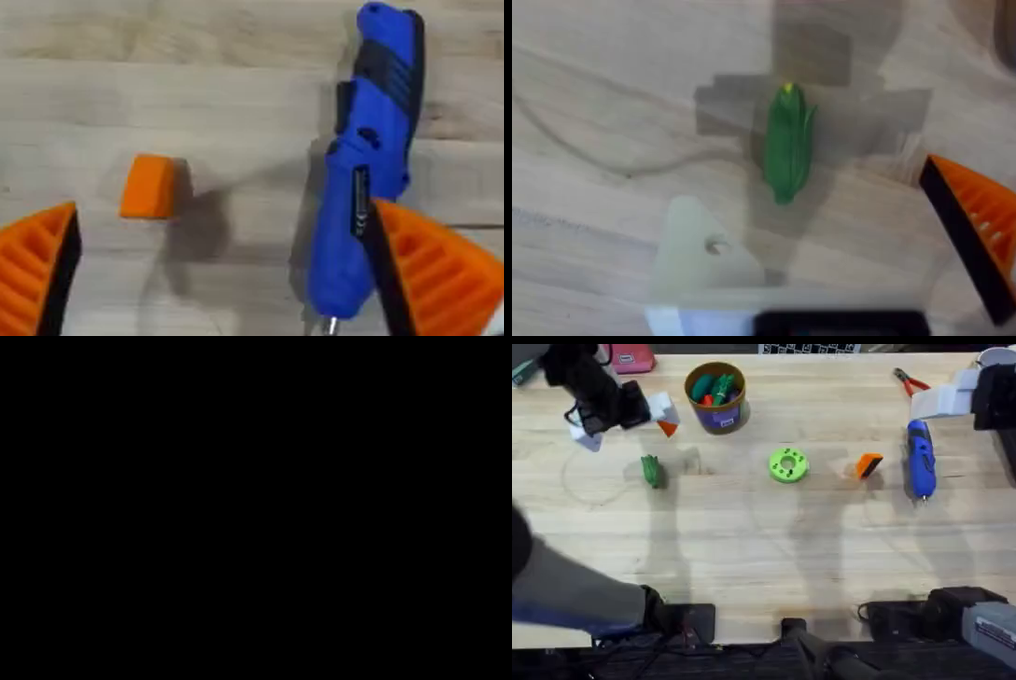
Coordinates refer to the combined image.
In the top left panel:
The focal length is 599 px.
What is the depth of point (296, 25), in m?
0.42
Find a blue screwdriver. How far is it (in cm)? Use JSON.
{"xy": [362, 148], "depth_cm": 37.5}
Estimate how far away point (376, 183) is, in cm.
37.2
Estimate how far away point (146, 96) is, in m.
0.42
